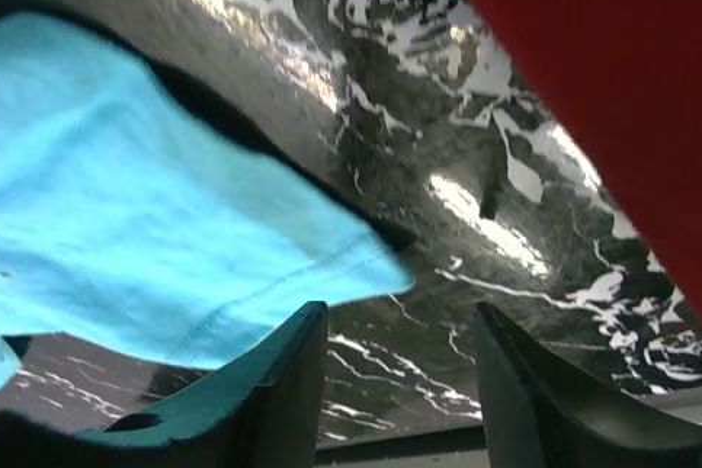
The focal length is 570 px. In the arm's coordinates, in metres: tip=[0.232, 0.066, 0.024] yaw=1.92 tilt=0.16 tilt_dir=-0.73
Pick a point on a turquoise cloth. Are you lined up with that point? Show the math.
Turquoise cloth: pixel (101, 218)
Going straight down, the gripper lands at: (408, 255)
Error right in the image ≈ -0.086 m
Error up in the image ≈ 0.010 m
Image right, in the arm's axes = (cos(yaw), sin(yaw)) = (cos(1.92), sin(1.92)) = (-0.342, 0.940)
Image up, in the arm's axes = (-sin(yaw), cos(yaw)) = (-0.940, -0.342)
Move = error right * image right + error up * image up = -0.086 * (-0.342, 0.940) + 0.010 * (-0.940, -0.342) = (0.020, -0.084) m
Target = tip + move = (0.232, 0.066) + (0.020, -0.084) = (0.252, -0.018) m
Distance to move = sqrt(0.020^2 + (-0.084)^2) = 0.086 m
Lined up (within 0.02 m)? 0.086 >= 0.02, so no
